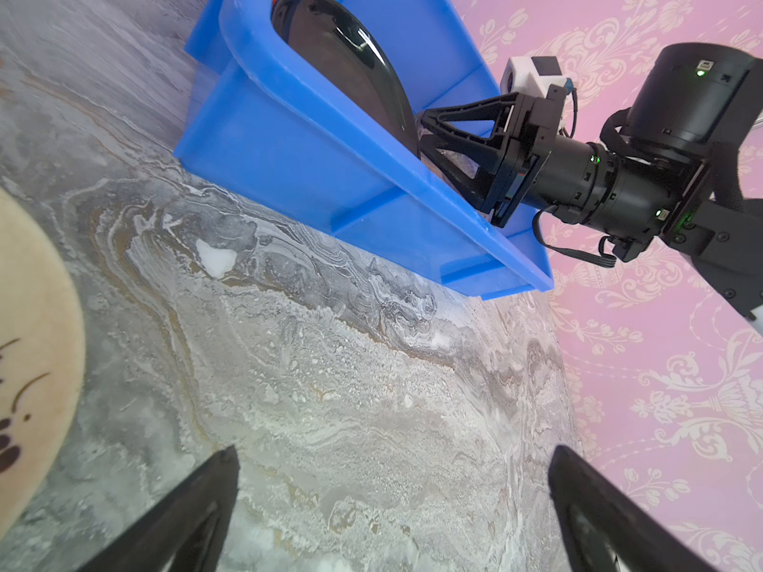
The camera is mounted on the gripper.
Is the cream plate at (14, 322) leftward or rightward of the gripper? left
what's the side-to-side gap from the fingers to the blue bin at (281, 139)
Answer in inches. Digits only. Positive means left. 2.1
Does the TCP fall short of the blue bin after 1.9 inches along its heading? (Y/N) Y
What is the depth gap between the gripper fingertips and the cream plate, along the approach direction only (inches)? Digits only. 1.1
Does pointing the jaws straight at the blue bin require an upward or a downward shift in the gripper camera image? up
How big a vertical shift, in the gripper's own frame, aims the gripper at the cream plate (inches)? Digits only. Positive means up. 1.1
